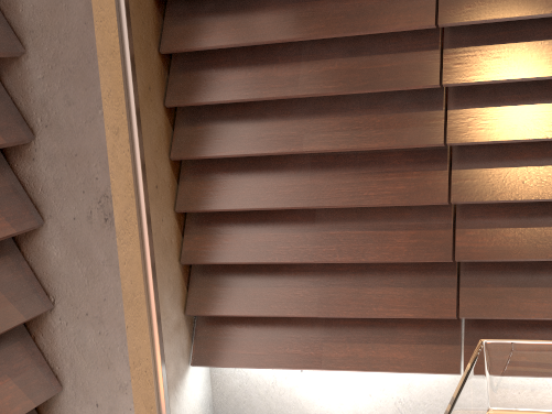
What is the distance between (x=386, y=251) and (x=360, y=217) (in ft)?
0.51

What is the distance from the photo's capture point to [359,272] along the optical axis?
337 cm

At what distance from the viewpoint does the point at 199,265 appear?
3592 mm

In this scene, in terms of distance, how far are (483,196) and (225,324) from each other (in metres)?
1.07

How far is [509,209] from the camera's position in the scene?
3170mm

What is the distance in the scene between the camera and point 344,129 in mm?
3261

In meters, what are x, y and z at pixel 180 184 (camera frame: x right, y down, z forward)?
(-0.35, -0.08, 3.52)

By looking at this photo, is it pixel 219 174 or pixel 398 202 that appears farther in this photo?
pixel 219 174

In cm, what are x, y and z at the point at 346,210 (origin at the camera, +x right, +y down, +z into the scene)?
(24, 1, 336)

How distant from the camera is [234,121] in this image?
342 centimetres

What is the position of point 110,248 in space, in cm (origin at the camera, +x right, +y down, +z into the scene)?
(-36, 9, 212)

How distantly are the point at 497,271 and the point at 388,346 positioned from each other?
0.45 metres

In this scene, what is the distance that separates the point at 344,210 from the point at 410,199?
27 cm

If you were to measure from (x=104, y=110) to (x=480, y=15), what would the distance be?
1433 mm

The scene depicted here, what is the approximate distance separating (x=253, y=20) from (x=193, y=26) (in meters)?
0.23

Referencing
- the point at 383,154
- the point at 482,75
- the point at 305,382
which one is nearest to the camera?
the point at 482,75

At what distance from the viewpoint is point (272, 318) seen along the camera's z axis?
3527mm

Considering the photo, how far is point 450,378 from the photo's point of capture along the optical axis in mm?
3437

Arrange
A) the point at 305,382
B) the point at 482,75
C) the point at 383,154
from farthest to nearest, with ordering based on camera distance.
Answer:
the point at 305,382
the point at 383,154
the point at 482,75

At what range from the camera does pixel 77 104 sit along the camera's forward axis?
2088 mm

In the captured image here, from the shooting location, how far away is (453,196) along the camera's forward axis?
10.3 ft

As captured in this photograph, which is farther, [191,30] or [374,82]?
[191,30]

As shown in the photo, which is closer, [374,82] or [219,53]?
[374,82]
